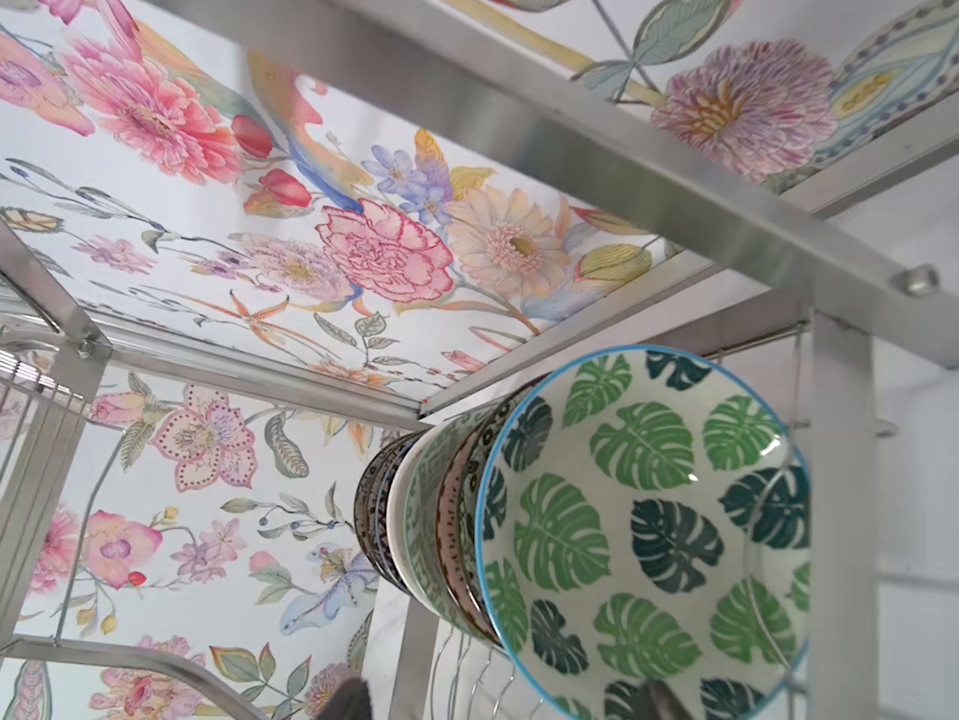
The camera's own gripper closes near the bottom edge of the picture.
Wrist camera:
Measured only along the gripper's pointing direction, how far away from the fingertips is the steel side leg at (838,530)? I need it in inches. Approximately 2.3in.
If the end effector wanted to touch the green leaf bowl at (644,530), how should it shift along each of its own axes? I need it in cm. 5.9cm right, 5.1cm down and 11.4cm forward.
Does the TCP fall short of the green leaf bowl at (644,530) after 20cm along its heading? No.
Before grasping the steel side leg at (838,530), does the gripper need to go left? No.
